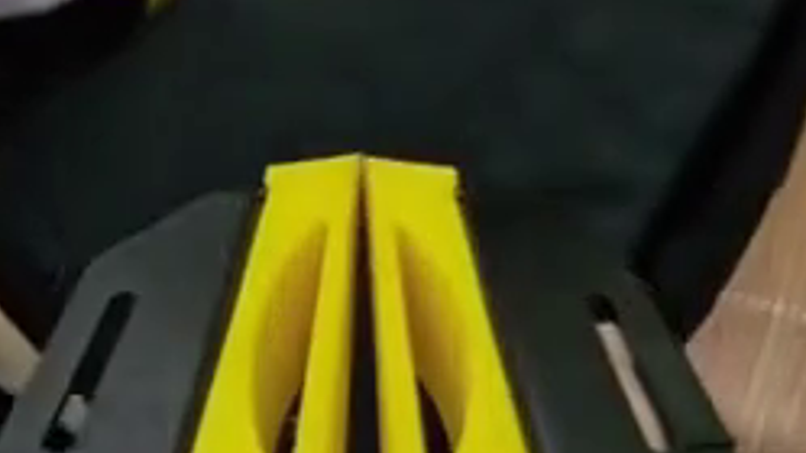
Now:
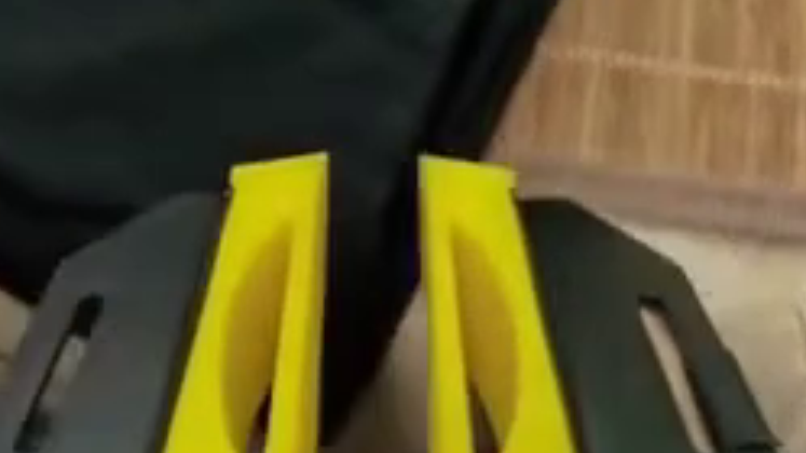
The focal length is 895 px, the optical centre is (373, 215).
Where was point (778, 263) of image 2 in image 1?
out of view
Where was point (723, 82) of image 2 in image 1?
out of view
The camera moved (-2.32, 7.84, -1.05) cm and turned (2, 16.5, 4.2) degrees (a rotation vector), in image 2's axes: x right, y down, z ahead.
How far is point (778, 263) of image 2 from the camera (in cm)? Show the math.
Same point in image 1: out of view, so can't triangulate
Estimated depth: about 24.1 cm
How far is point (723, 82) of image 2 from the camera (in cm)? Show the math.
Same point in image 1: out of view, so can't triangulate
Estimated depth: about 26.1 cm
